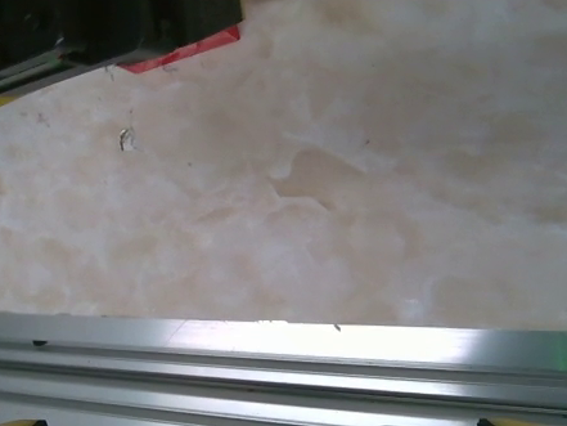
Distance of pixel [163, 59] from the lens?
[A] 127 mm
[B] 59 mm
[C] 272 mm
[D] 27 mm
C
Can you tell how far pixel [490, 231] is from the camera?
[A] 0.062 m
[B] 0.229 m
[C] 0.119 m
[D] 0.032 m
B
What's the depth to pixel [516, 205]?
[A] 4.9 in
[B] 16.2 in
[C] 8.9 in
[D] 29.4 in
C
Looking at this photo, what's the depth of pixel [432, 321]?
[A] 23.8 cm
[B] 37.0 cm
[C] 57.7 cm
A
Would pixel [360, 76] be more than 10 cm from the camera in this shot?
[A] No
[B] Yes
B
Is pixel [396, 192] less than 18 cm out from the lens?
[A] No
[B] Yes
A
